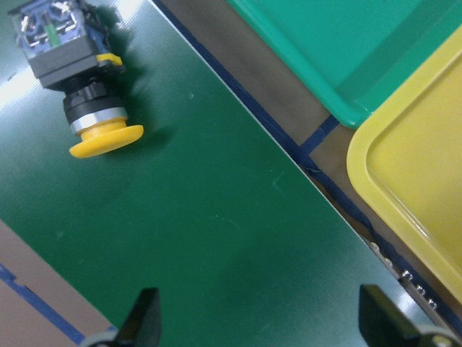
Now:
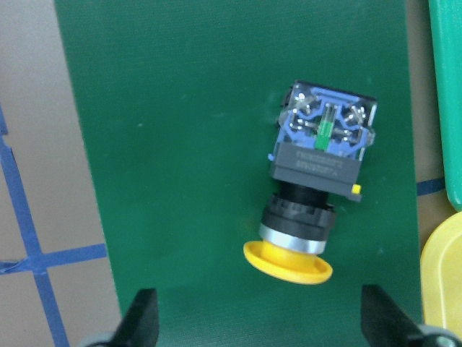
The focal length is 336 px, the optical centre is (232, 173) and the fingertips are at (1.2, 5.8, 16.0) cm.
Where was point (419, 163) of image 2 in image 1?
[306, 117]
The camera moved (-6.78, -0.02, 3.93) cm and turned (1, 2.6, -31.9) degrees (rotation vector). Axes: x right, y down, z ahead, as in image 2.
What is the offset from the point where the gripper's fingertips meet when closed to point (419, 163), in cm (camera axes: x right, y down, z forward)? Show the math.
Match in image 1: (306, 117)
Lens distortion: small
With the camera's turn undone = (306, 117) rotated by (-1, -2.6, 31.9) degrees = (307, 166)
Shift in x = 307 - 419 = -112 px
Pixels from centre = 307 - 232 = 75 px
Depth = (focal length · move right - pixels from centre · move ahead) / shift = (336 · (-6.78) - 75 · 3.93) / (-112) = (-2278.08 - 294.75) / (-112) = -2572.83 / (-112) = 23.0 cm
Right of the camera = (x - centre x) · depth / focal length = (419 - 232) · 23.0 / 336 = 12.8 cm
Down from the camera = (y - centre y) · depth / focal length = (163 - 173) · 23.0 / 336 = -0.7 cm
Offset = (right, down, depth) - fingertips = (12.8, -0.7, 23.0) - (1.2, 5.8, 16.0) = (11.6, -6.5, 7.0) cm
Between the fingers? no
